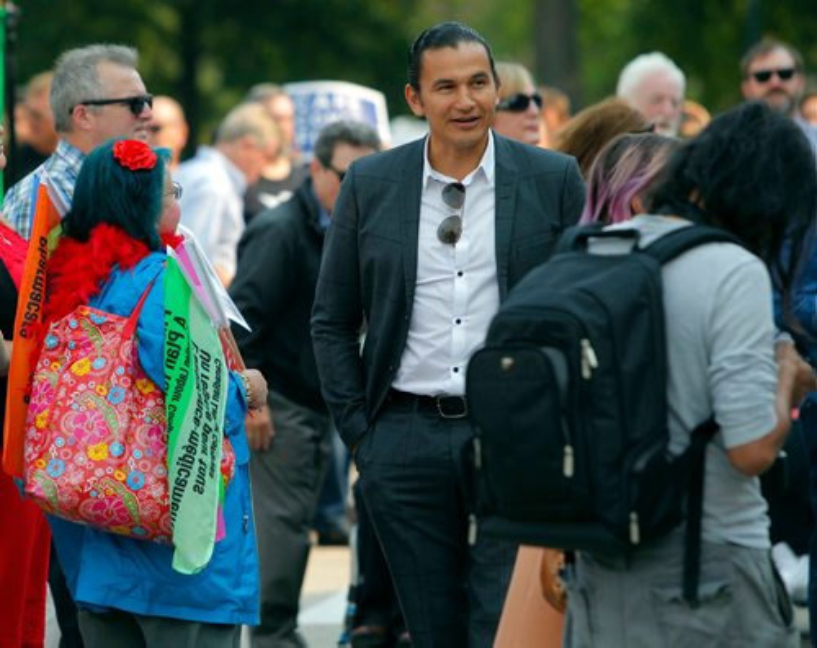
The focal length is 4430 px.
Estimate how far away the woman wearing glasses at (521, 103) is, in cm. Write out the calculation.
Edges: (519, 63), (516, 141)
Real size: about 32.9 cm
Size in pixels = sqrt((519 - 516)^2 + (141 - 63)^2) = 78 px
Distance = focal length * real size / size in pixels = 4430 * 32.9 / 78 = 1868.6 cm
